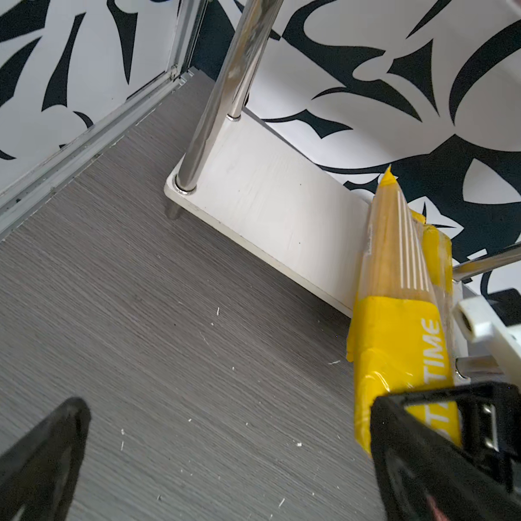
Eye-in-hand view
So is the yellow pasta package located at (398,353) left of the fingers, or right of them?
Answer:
Right
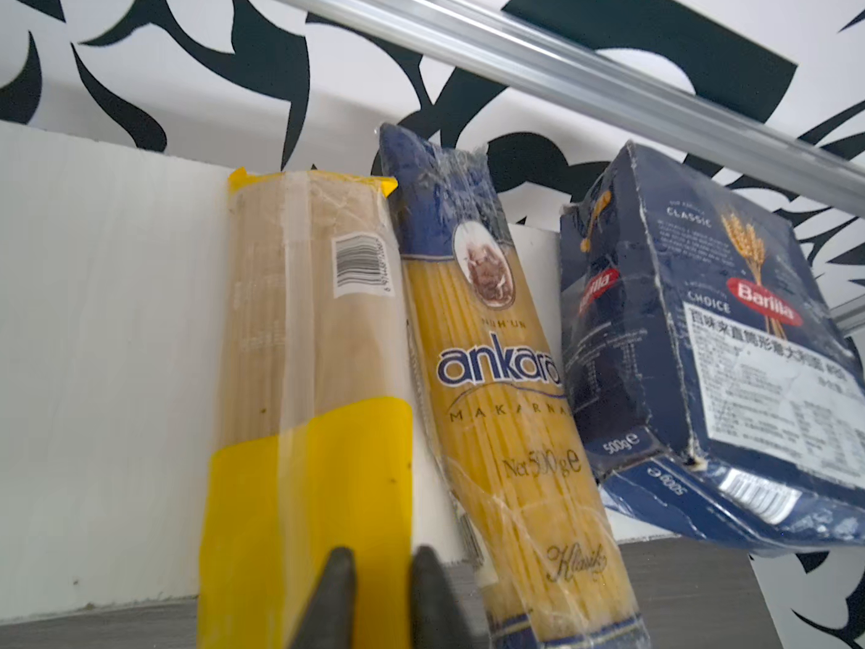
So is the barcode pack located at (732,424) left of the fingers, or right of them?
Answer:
Right
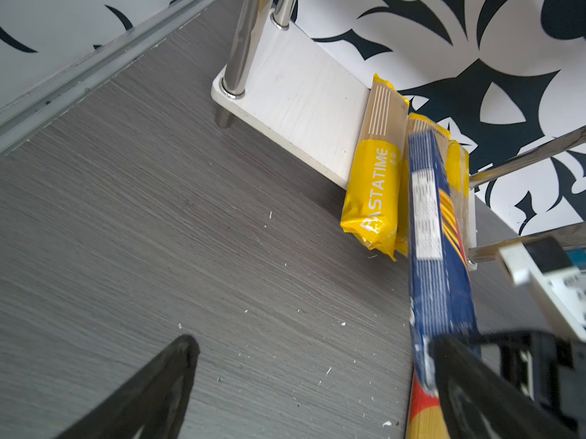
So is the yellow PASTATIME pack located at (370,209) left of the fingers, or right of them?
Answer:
Right
